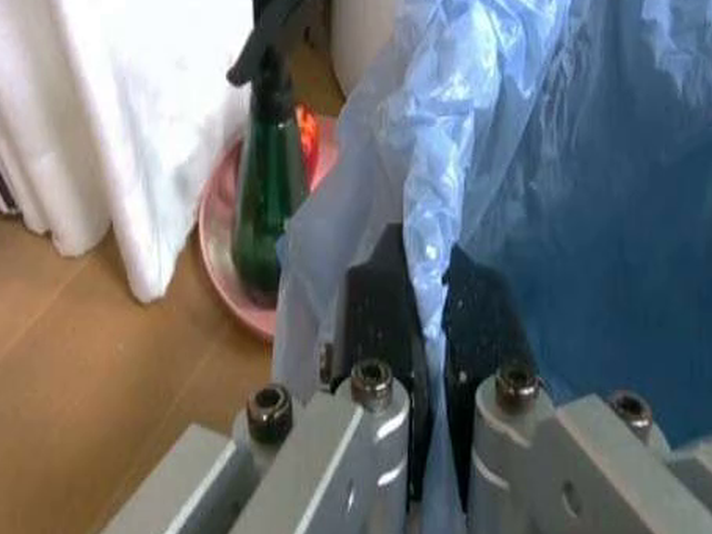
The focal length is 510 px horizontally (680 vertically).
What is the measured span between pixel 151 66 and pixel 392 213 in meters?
0.296

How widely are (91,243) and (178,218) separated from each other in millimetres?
87

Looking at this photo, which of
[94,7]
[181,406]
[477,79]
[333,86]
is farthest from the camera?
[333,86]

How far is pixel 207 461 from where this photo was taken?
0.262 feet

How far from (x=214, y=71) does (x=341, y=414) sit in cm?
40.6

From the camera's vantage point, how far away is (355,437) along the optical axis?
80 millimetres

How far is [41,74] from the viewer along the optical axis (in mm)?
351

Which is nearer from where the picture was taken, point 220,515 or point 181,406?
point 220,515

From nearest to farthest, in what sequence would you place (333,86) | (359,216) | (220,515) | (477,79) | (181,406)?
(220,515)
(477,79)
(359,216)
(181,406)
(333,86)

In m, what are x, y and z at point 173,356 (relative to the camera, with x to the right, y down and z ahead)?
(-0.158, 0.058, 0.448)

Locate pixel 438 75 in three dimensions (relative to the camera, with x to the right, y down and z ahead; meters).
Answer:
(0.020, -0.035, 0.123)

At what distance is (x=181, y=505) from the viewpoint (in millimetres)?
72

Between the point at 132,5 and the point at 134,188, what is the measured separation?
0.101 m

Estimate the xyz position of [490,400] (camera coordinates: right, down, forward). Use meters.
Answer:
(0.024, 0.018, 0.090)

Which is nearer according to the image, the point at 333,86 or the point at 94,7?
the point at 94,7

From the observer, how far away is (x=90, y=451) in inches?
16.01

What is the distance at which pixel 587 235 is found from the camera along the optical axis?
0.218m

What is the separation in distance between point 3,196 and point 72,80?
184mm

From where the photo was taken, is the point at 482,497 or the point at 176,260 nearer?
the point at 482,497

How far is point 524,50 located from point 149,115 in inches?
12.38

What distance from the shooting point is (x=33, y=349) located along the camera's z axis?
0.434 m

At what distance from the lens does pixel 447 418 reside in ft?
0.326

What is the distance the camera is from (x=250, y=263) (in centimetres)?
43.8
